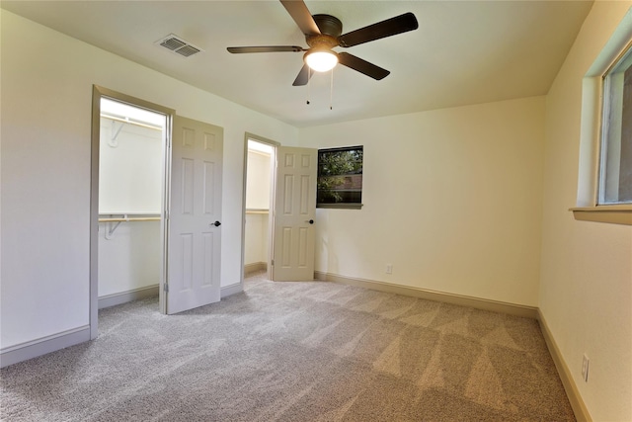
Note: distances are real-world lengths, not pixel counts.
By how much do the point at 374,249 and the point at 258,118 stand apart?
260cm

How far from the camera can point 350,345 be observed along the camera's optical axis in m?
2.54

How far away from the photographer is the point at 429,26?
209 centimetres

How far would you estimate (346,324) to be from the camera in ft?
9.80

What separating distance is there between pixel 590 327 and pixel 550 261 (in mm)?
1293

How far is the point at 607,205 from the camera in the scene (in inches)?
68.2

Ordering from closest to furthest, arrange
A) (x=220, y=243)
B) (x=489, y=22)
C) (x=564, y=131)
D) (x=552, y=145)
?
(x=489, y=22), (x=564, y=131), (x=552, y=145), (x=220, y=243)

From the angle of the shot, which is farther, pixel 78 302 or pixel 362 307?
pixel 362 307

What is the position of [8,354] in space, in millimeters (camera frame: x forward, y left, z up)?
(2104, 2240, -1043)

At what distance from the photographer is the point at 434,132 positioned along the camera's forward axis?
12.7 feet

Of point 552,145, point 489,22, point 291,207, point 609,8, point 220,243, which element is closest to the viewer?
point 609,8

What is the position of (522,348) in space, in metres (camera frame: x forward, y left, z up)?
(2.54, -1.82, -1.21)

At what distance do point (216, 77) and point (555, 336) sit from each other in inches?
157

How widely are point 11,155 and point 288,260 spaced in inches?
132

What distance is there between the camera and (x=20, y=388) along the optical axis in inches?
73.2

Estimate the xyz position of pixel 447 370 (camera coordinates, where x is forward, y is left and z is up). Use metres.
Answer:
(2.19, -1.00, -1.20)

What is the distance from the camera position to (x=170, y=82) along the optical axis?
314 cm

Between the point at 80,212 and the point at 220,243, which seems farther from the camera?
the point at 220,243

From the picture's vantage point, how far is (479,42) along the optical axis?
2.27 meters

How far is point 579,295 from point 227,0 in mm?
2985

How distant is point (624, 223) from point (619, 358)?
594 millimetres

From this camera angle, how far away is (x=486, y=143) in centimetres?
355

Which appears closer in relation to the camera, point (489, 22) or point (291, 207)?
point (489, 22)
